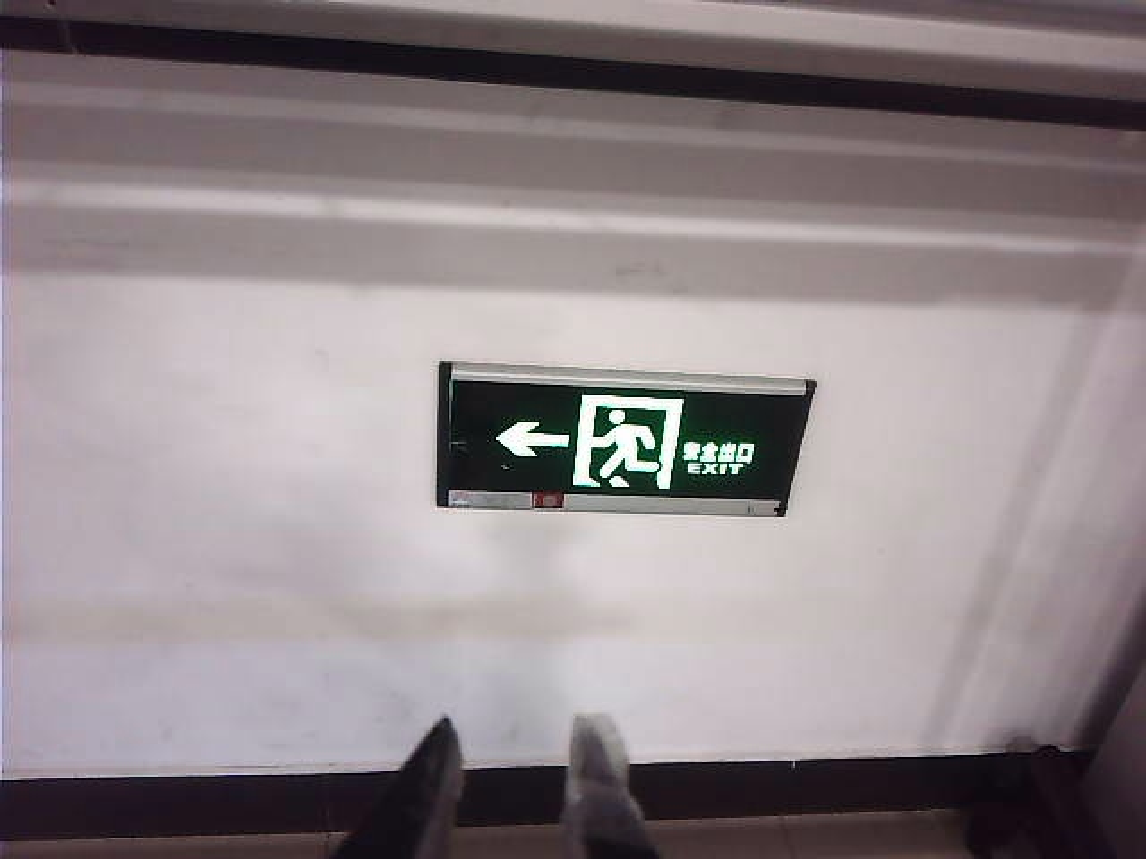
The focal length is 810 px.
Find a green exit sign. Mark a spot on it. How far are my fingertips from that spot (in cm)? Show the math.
Where the fingertips would meet: at (507, 743), depth ≈ 9.6 cm
Green exit sign: at (530, 437), depth ≈ 79.1 cm
Forward = object depth - fingertip depth = 79.1 - 9.6 = 69.5 cm
Right of the fingertips ≈ -4.2 cm
Down from the fingertips ≈ -2.7 cm
Total distance = sqrt(forward^2 + right^2 + down^2) = sqrt(69.5^2 + (-4.2)^2 + (-2.7)^2) = 69.7 cm
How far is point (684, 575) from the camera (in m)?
0.89
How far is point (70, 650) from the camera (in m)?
0.86
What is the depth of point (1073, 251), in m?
0.73
